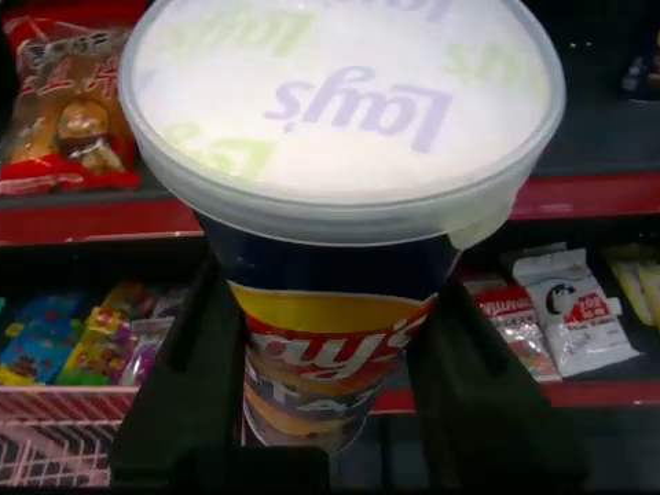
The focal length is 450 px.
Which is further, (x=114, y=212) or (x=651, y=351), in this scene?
(x=651, y=351)

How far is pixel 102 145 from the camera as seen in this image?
18.36 inches

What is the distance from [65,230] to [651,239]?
105.8 cm

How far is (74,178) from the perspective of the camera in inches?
18.65

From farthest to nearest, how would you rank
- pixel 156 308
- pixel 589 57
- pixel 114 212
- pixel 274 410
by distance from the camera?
pixel 156 308, pixel 589 57, pixel 114 212, pixel 274 410

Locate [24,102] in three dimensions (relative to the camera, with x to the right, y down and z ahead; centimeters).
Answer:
(-36.7, -17.5, 49.8)

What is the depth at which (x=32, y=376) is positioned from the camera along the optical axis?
75.9 cm

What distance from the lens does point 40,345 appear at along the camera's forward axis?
2.609 feet

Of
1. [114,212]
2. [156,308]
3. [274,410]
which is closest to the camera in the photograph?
[274,410]

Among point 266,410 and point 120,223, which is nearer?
point 266,410

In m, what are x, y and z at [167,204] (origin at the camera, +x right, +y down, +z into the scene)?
(-0.169, -0.045, 0.446)

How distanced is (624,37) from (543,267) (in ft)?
1.25

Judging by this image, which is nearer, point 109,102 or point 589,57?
point 109,102

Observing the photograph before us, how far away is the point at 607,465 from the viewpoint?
1.06 meters

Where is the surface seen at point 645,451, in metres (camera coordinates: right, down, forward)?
(0.724, 0.472, 1.083)

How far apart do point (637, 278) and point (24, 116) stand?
1.03 m

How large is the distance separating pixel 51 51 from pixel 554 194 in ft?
1.93

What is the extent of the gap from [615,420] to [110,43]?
131.0 cm

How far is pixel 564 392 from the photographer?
2.466 feet

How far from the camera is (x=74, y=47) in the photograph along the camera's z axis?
505mm

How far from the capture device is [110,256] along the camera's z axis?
0.94 m

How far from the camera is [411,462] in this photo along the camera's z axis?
1.04 m

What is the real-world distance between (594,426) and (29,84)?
1325 mm
